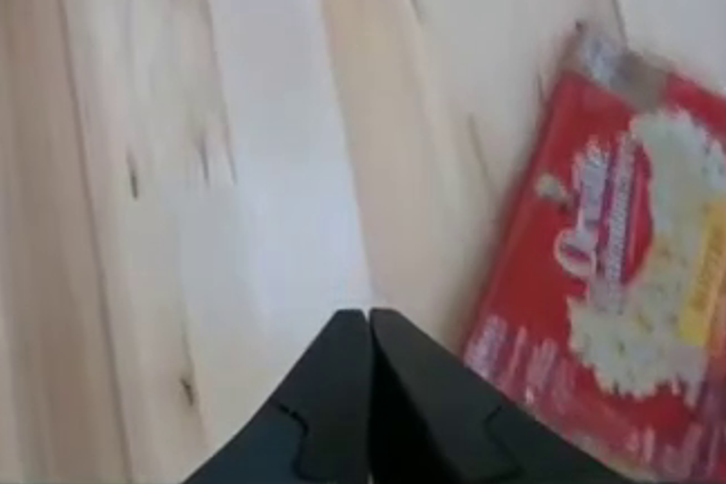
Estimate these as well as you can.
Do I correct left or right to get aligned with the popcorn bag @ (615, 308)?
right
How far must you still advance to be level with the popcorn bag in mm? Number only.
151
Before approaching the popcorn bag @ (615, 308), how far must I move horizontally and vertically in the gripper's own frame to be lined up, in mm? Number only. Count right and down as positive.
[111, 73]
